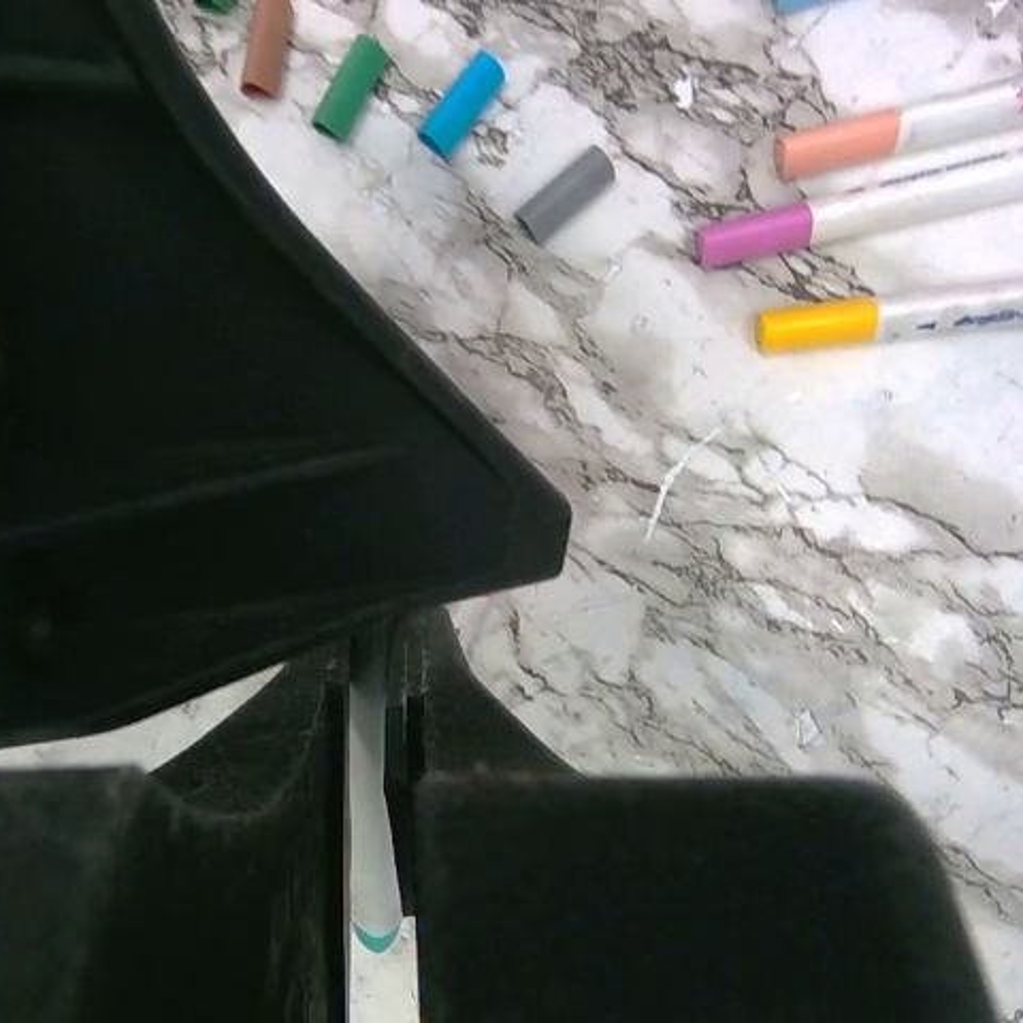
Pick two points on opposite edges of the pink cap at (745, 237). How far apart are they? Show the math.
Physical span ≈ 3.1 cm
Opposite edges: (698, 249), (813, 222)
Apparent span = √((813 − 698)² + (249 − 222)²) = 118 px
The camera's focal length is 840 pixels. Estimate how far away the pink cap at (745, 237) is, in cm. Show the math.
Distance from the camera = focal length × physical span ÷ apparent span = 840 × 3.1 ÷ 118 = 22.1 cm
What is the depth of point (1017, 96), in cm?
22.3
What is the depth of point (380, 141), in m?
0.266
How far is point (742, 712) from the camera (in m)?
0.249
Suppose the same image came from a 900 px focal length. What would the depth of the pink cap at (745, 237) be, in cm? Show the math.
Distance from the camera = focal length × physical span ÷ apparent span = 900 × 3.1 ÷ 118 = 23.6 cm
